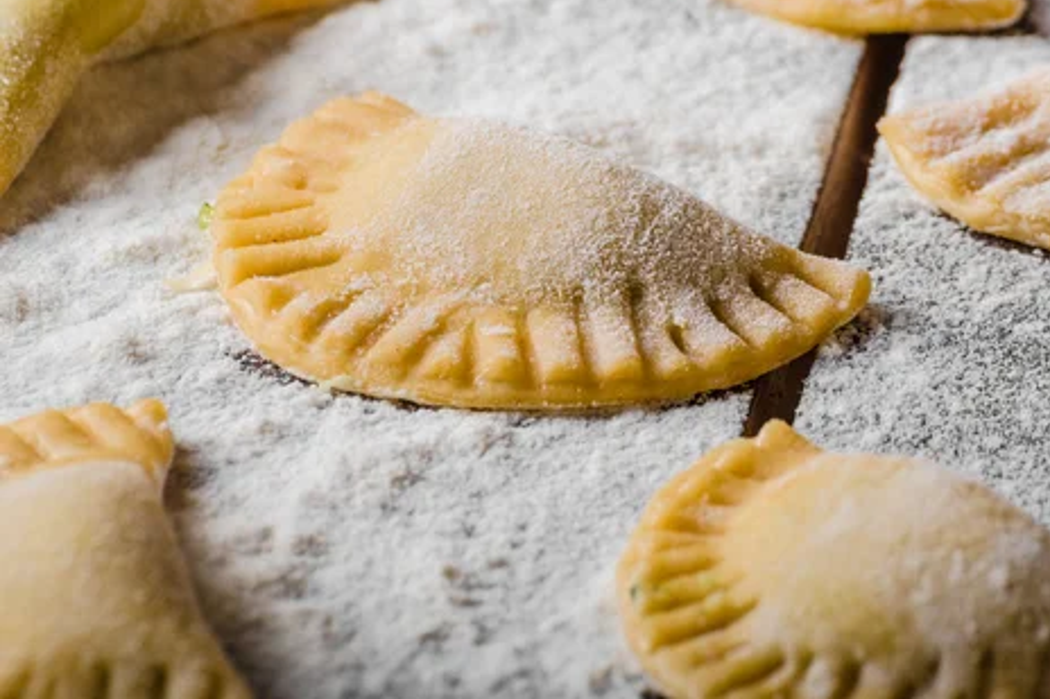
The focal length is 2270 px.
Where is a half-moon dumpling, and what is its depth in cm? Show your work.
Position in the image: (501, 270)
Edges: (211, 229), (845, 320)
Apparent size = sqrt((845 - 211)**2 + (320 - 229)**2) = 640 px
Real size ~ 8.0 cm
Distance = focal length * real size / apparent size = 2270 * 8.0 / 640 = 28.4 cm
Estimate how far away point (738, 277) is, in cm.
28.9
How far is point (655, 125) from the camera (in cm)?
32.3
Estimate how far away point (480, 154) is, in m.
0.291
